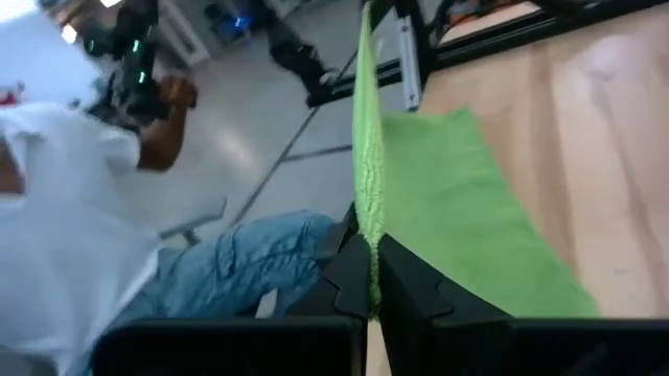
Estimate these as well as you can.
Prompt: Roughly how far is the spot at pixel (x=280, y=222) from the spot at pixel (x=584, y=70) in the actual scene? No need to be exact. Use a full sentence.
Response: Measured in 3D, the distance from the spot at pixel (x=280, y=222) to the spot at pixel (x=584, y=70) is 61 cm.

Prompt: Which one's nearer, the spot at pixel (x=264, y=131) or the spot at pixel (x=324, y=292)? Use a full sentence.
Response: In the depth comparison of the spot at pixel (x=264, y=131) and the spot at pixel (x=324, y=292), the closer one is the spot at pixel (x=324, y=292).

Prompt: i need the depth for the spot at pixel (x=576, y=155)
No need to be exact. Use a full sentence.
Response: From where the picture was taken, the spot at pixel (x=576, y=155) is about 33 cm away.

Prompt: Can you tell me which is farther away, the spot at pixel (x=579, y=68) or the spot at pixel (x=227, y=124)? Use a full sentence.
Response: Given the spot at pixel (x=579, y=68) and the spot at pixel (x=227, y=124), the farther one from the lens is the spot at pixel (x=227, y=124).

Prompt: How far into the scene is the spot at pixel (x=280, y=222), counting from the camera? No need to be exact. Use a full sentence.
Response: From where the picture was taken, the spot at pixel (x=280, y=222) is about 78 cm away.

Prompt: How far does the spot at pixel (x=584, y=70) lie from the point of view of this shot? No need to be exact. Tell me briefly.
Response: The spot at pixel (x=584, y=70) sits 41 cm from the camera.

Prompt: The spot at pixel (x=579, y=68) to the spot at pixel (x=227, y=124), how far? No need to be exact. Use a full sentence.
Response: The vector from the spot at pixel (x=579, y=68) to the spot at pixel (x=227, y=124) has a length of 378 cm.

